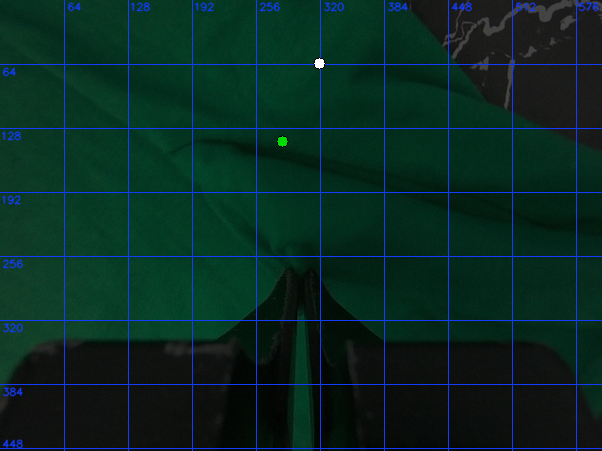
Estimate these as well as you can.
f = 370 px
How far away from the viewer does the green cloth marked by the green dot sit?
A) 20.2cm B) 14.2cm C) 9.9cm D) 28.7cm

B) 14.2cm

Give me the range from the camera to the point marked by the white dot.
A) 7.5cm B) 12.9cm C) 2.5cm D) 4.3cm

B) 12.9cm

